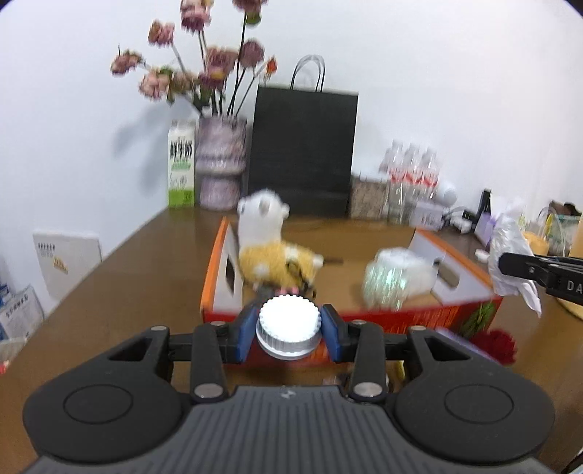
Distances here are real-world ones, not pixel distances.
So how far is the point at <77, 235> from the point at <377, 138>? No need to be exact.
1115 millimetres

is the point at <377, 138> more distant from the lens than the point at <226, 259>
Yes

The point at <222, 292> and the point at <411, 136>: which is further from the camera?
The point at <411, 136>

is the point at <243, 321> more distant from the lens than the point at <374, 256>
No

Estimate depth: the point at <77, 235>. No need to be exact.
813 millimetres

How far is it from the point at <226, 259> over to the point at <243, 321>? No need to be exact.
207 millimetres

